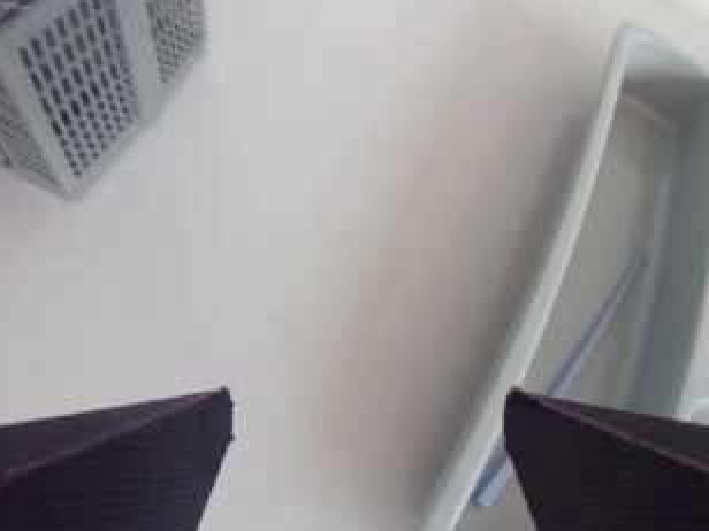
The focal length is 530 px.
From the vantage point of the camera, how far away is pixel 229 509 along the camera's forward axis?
19.7 centimetres

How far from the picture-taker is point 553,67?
349mm

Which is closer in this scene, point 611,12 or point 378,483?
point 378,483

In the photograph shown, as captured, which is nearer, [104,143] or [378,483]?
[378,483]

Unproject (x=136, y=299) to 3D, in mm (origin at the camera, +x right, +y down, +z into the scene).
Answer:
(-104, 16, 236)

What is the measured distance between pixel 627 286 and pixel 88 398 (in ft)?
0.92

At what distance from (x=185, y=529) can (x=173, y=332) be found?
0.516 feet

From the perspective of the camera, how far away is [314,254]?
10.11 inches

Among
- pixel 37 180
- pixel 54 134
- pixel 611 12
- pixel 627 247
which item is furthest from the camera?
pixel 611 12

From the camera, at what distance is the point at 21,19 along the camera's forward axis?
0.15 meters

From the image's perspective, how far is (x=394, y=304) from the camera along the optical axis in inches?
9.77

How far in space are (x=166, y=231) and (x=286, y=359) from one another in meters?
0.09

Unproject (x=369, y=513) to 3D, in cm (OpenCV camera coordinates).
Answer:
(0.6, 10.4, 20.2)

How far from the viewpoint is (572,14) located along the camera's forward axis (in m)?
0.39

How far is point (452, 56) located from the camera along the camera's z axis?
33.9cm

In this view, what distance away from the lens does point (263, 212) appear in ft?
0.87

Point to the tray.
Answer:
(581, 341)

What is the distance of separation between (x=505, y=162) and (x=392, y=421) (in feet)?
0.55
